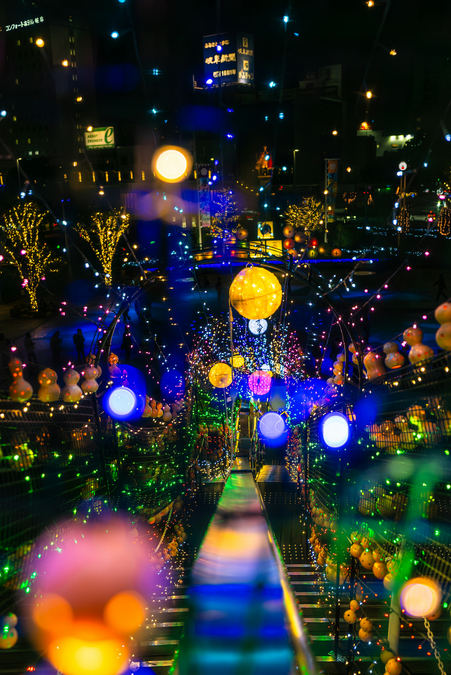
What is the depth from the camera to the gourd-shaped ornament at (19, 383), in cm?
242.4
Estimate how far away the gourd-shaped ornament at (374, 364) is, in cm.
341.4
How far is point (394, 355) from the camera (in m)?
2.938
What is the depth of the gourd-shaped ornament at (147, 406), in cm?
577.0
